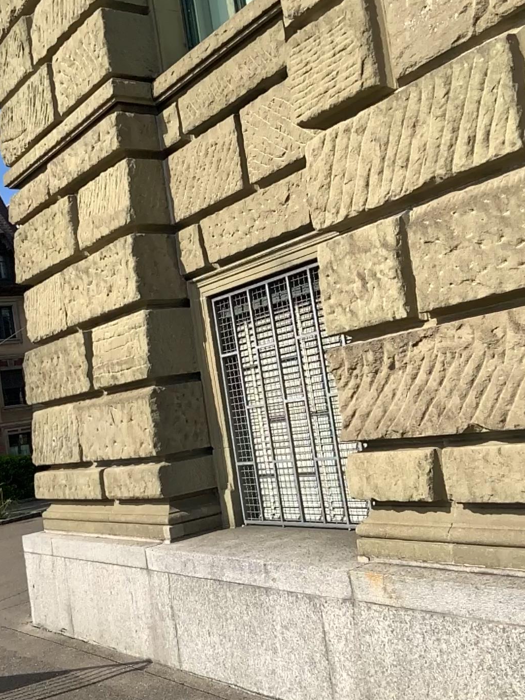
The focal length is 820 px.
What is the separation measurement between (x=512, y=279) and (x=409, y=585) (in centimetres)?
133

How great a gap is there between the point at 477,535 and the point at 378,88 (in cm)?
192

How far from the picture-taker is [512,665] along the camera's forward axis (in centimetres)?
302

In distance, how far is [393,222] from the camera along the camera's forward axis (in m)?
3.53

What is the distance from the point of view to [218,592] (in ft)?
14.5

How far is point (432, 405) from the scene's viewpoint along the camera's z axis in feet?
11.1

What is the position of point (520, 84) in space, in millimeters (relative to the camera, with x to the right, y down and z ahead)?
(934, -964, 3016)

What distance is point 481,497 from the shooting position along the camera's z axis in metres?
3.24

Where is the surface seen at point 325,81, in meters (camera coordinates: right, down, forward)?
(0.29, -1.24, 3.78)

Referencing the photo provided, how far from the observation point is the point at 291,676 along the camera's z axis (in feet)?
13.0

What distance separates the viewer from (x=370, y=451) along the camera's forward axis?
3670 millimetres

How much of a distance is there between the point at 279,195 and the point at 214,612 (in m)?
2.35

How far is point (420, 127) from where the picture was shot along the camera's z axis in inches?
133

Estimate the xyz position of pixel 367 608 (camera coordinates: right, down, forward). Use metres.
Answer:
(0.46, 1.13, 3.58)

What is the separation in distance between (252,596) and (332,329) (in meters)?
1.49

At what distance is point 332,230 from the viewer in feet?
12.4
